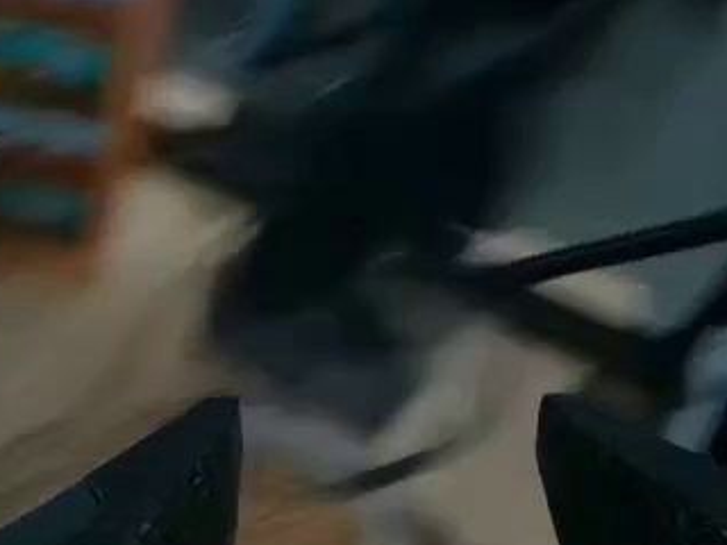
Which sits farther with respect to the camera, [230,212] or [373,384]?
[230,212]

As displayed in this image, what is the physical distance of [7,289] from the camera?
1.818 feet

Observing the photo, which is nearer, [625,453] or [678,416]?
[625,453]

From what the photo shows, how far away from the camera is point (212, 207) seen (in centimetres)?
73.1

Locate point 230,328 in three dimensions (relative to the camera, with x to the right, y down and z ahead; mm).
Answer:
(-110, 46, 602)

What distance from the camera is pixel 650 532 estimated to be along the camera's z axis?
0.077 metres

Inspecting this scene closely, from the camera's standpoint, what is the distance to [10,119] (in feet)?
1.604

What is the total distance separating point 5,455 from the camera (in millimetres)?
450

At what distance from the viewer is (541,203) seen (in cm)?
289.2

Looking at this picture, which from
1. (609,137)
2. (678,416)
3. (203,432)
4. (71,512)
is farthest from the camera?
(609,137)

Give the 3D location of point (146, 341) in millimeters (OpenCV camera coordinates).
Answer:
(-171, 55, 570)

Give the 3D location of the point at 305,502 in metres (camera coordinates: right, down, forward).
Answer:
(-0.034, 0.134, 0.421)

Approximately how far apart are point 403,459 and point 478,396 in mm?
121

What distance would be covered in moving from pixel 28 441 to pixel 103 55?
25.5 centimetres

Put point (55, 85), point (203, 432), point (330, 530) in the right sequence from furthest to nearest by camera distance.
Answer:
1. point (55, 85)
2. point (330, 530)
3. point (203, 432)

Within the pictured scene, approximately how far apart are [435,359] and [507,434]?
9.3cm

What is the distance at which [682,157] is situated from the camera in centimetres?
380.6

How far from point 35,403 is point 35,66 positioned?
0.224m

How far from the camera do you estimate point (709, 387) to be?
699 millimetres

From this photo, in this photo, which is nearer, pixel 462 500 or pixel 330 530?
pixel 330 530

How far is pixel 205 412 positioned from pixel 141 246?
1.908 feet

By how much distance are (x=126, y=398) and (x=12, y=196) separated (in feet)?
0.555

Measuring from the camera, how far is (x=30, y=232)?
548mm
